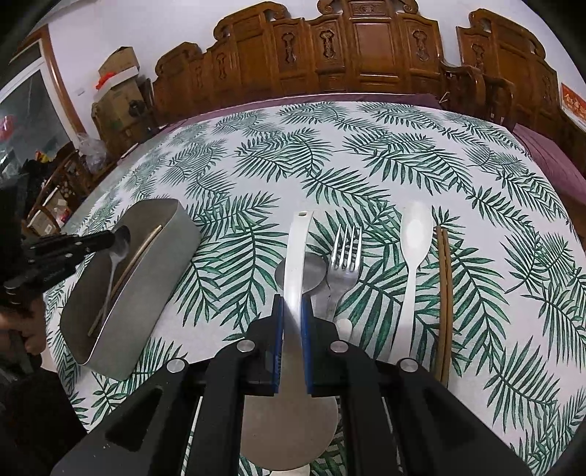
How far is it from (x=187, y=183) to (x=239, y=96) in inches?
46.28

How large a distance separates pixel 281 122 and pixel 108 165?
69.72 inches

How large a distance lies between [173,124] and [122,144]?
47.5 centimetres

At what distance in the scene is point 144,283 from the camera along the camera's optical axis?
0.580 feet

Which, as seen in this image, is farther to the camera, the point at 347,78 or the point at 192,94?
the point at 192,94

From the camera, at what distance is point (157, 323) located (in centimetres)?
19.2

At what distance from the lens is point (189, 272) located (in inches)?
8.91

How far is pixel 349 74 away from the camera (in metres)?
0.878

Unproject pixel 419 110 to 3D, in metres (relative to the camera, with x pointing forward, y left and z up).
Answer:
(0.398, -0.301, 0.322)

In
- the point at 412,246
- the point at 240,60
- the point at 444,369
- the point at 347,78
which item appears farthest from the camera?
the point at 240,60

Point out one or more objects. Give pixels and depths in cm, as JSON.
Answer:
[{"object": "large ladle", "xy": [299, 256], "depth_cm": 13.5}, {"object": "metal spoon", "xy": [311, 273], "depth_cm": 19.3}, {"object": "leaf-print cloth", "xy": [293, 154], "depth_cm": 33.8}, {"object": "metal fork", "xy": [344, 260], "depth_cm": 19.4}, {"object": "tray", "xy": [165, 278], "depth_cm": 20.3}, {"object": "white plastic spoon", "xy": [414, 256], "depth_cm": 17.4}]

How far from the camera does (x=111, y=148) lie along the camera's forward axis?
1.270 metres

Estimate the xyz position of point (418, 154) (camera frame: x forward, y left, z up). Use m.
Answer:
(0.279, -0.189, 0.138)

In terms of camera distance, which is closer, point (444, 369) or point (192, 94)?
point (444, 369)

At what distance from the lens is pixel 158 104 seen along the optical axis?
1417 millimetres

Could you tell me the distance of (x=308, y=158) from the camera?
0.321m

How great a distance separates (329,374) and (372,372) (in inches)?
0.58

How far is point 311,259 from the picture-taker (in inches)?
7.96
